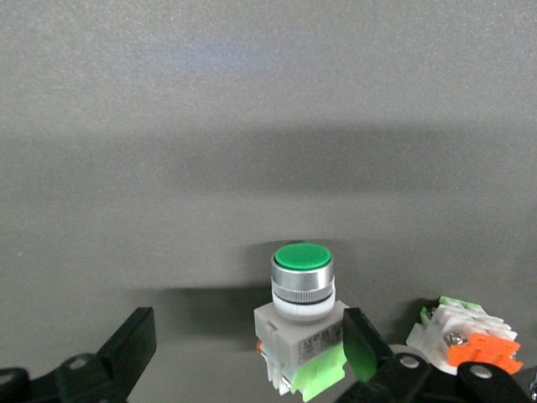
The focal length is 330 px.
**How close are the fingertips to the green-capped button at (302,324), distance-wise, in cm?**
approx. 3.6 centimetres

